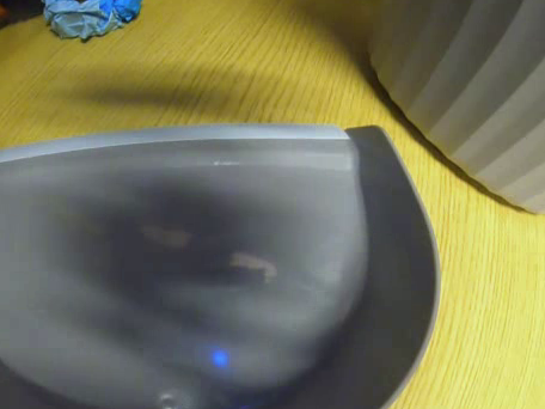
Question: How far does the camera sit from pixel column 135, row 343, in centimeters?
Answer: 12.8

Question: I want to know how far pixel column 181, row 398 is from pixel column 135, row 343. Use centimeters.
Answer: 3.0

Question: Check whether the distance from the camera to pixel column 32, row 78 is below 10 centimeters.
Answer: no

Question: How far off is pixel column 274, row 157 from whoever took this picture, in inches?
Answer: 6.7

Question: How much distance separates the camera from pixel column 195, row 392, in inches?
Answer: 4.8

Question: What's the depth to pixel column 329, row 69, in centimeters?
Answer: 21.9

